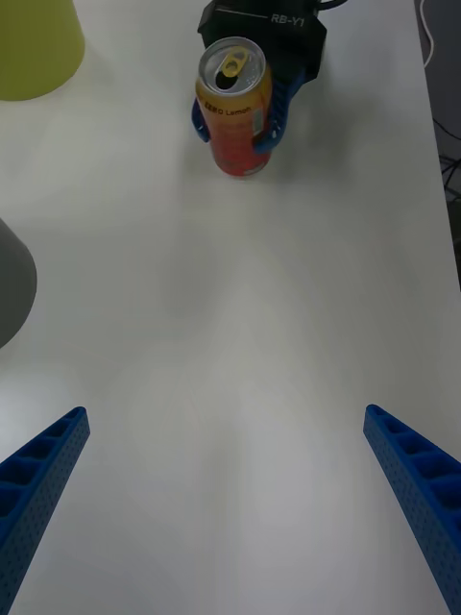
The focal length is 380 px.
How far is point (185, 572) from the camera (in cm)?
30.2
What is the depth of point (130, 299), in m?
0.370
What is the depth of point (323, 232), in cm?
37.7
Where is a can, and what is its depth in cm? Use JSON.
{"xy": [234, 86], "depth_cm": 27.9}
